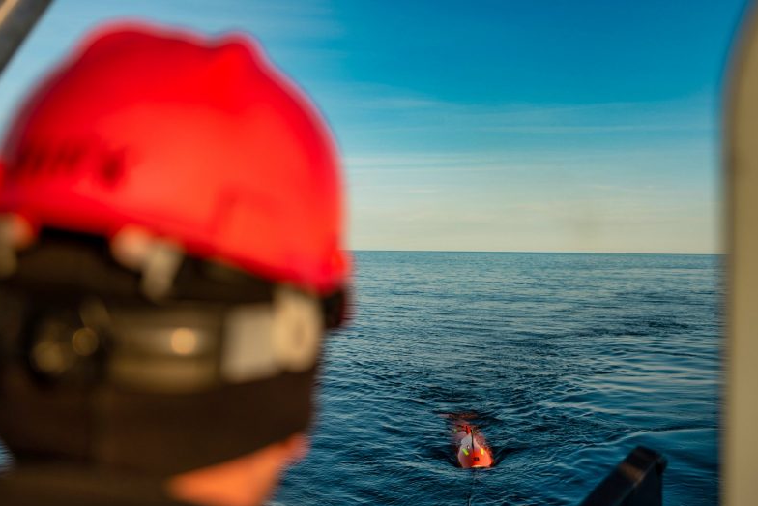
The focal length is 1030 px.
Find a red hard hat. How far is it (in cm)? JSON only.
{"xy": [177, 155], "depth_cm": 73.2}
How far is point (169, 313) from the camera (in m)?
0.726
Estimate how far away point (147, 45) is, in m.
0.757
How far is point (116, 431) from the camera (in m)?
0.722
